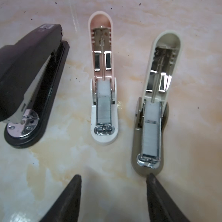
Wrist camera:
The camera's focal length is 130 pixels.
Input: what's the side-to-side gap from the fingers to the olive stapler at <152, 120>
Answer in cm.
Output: right by 3.7 cm
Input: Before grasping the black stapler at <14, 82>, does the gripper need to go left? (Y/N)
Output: Y
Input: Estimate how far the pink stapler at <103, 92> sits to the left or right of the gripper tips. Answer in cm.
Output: left by 0.7 cm
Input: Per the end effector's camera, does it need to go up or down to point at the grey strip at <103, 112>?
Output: up
